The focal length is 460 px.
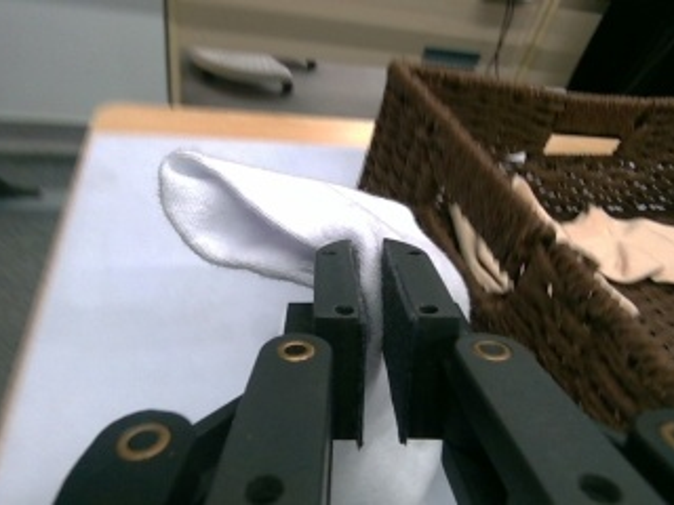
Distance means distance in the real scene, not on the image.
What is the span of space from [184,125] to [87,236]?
19.5cm

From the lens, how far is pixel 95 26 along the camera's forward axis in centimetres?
125.0

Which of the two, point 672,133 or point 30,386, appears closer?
point 30,386

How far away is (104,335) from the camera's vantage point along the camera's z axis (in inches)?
9.64

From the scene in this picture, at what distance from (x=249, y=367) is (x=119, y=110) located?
0.341 metres

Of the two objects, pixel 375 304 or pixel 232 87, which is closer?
pixel 375 304

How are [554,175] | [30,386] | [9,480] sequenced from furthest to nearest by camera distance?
[554,175] → [30,386] → [9,480]

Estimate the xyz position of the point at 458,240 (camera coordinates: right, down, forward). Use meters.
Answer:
(0.064, -0.006, 0.247)

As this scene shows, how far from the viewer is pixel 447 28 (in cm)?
151.4

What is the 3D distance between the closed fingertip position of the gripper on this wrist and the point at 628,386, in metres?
0.103

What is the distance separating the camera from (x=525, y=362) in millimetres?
67

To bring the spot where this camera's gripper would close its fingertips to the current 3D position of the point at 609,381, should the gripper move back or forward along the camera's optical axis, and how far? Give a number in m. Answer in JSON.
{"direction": "forward", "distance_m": 0.044}

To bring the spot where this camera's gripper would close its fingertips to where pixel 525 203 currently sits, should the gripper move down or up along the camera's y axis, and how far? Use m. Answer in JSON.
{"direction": "up", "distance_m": 0.028}

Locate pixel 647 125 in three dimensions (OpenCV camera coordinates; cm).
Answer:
(25.9, -10.6, 38.8)

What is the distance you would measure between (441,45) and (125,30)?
0.997 meters

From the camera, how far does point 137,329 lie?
0.828 ft

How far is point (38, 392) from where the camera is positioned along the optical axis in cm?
21.4

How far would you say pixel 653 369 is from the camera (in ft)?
0.466

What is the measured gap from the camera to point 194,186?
108 mm

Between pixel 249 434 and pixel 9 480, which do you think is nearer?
pixel 249 434

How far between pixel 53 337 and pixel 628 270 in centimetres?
41.0

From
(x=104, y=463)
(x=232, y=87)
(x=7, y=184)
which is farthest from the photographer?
(x=232, y=87)

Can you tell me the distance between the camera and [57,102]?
4.512 feet

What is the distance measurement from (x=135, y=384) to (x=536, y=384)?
215 mm

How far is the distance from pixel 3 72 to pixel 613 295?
1.642 m

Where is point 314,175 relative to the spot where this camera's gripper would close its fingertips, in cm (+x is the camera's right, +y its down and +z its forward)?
(-2.6, -7.6, 29.7)

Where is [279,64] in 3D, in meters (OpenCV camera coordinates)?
(-0.258, -0.834, 2.011)
